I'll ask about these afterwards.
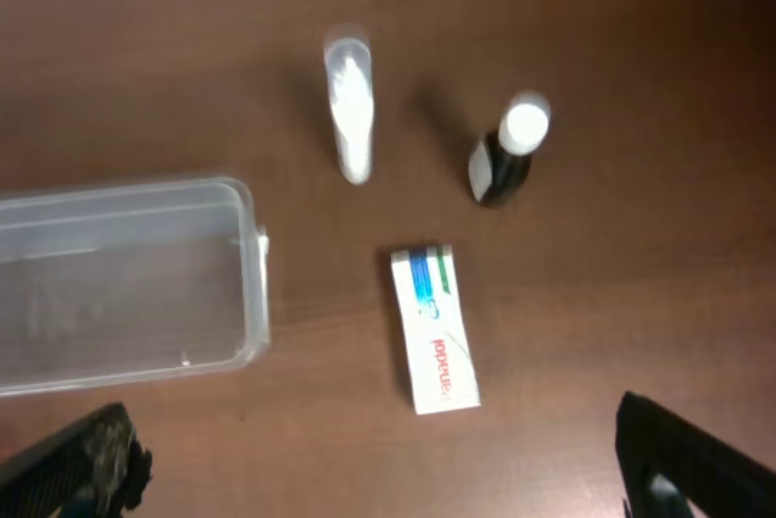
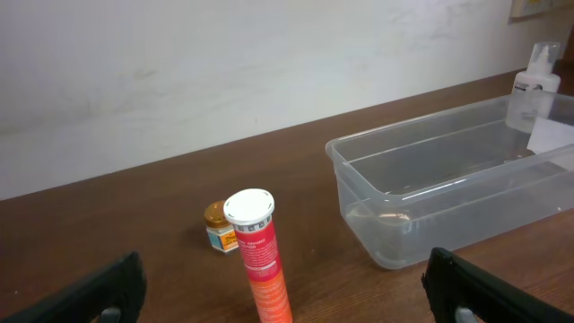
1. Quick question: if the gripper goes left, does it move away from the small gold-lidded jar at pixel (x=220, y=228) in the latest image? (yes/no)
no
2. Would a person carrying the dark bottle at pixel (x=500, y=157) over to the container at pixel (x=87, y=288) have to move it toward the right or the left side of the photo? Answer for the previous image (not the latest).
left
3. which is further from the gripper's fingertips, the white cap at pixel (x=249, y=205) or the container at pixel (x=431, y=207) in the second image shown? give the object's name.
the container
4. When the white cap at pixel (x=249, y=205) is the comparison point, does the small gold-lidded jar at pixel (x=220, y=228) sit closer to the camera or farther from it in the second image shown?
farther
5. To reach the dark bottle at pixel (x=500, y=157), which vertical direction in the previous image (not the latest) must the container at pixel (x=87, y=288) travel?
up
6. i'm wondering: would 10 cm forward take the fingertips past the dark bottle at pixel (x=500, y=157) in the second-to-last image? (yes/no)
no
